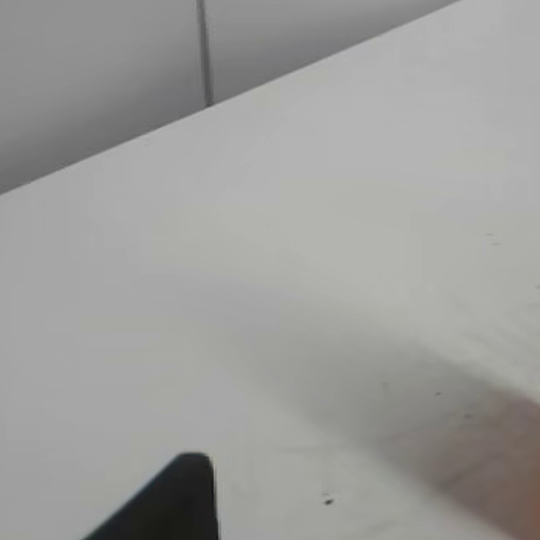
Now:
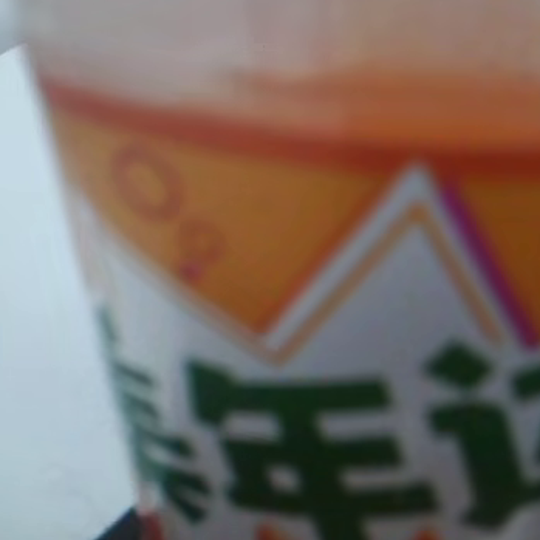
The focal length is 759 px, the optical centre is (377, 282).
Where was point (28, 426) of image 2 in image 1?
[423, 260]
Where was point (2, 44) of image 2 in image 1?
[392, 18]
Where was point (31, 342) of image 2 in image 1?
[423, 215]
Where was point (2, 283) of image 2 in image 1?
[402, 177]
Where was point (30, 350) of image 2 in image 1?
[422, 219]
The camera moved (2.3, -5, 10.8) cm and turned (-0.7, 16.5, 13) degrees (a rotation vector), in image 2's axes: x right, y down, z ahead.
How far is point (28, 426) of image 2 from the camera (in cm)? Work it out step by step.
In image 1: (423, 260)
Lens distortion: small
Corrected for the turn = (423, 260) rotated by (0.7, -16.5, -13) degrees = (196, 265)
Parallax in x = 196 - 28 = 168 px
Pixels from centre = 196 - 377 = -181 px
Depth = (focal length × move right - pixels from centre × move ahead) / parallax = (759 × 2.3 - (-181) × 10.8) / 168 = (1745.7 - (-1954.8)) / 168 = 3700.5 / 168 = 22.0 cm
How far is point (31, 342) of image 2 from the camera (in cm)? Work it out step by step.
In image 1: (423, 215)
Lens distortion: small
Corrected for the turn = (423, 215) rotated by (0.7, -16.5, -13) degrees = (185, 220)
Parallax in x = 185 - 31 = 154 px
Pixels from centre = 185 - 377 = -192 px
Depth = (focal length × move right - pixels from centre × move ahead) / parallax = (759 × 2.3 - (-192) × 10.8) / 154 = (1745.7 - (-2073.6)) / 154 = 3819.3 / 154 = 24.8 cm
